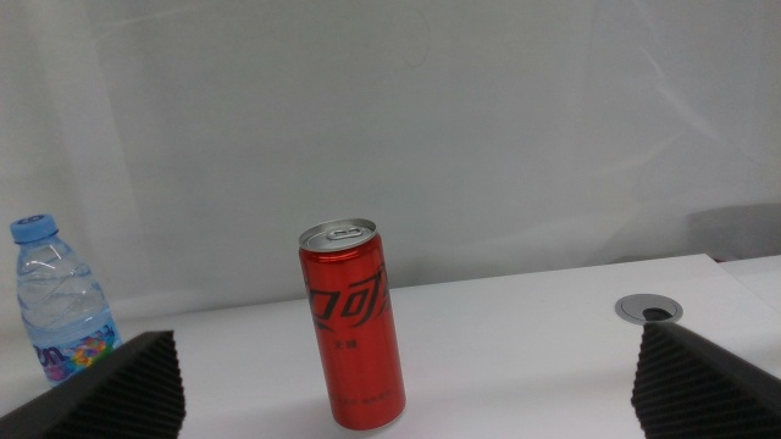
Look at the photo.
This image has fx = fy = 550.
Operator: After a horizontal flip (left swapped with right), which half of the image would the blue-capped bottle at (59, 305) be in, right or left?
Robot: Right
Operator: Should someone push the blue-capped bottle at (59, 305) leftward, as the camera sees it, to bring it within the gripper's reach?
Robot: No
